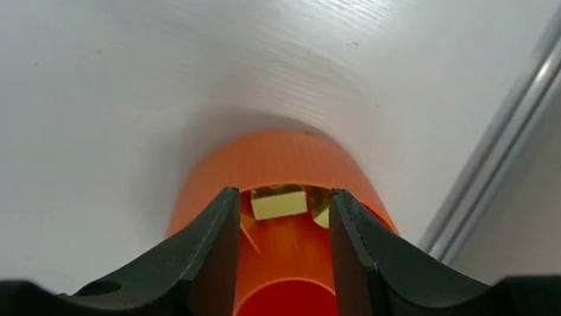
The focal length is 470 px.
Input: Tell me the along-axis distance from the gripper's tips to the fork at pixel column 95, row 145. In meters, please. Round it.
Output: I can't spot any fork.
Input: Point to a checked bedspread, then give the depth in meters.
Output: This image doesn't seem to have a checked bedspread in it.
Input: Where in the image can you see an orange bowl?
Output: column 262, row 158
